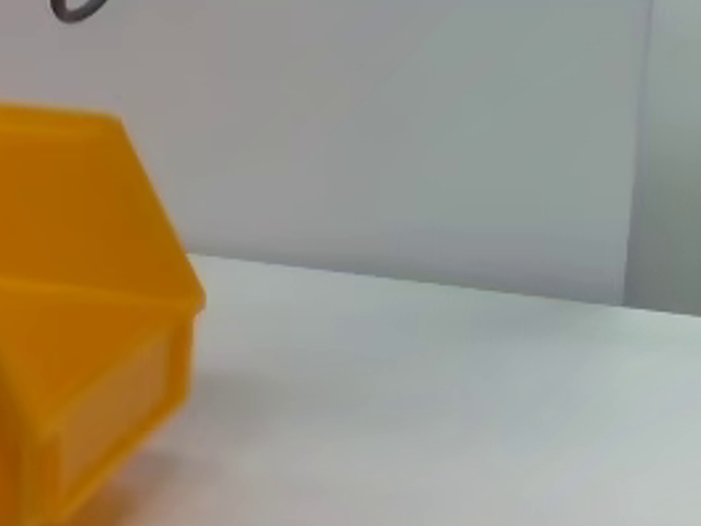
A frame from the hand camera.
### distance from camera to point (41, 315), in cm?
I'd estimate 55.5 centimetres.

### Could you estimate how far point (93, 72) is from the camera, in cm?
Estimated at 87.3 centimetres.

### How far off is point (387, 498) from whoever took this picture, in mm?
Looks like 559 millimetres.

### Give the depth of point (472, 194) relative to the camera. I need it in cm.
It's about 84.4 centimetres away.

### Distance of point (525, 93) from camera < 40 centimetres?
Nope.

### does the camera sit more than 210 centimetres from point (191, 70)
Nope.

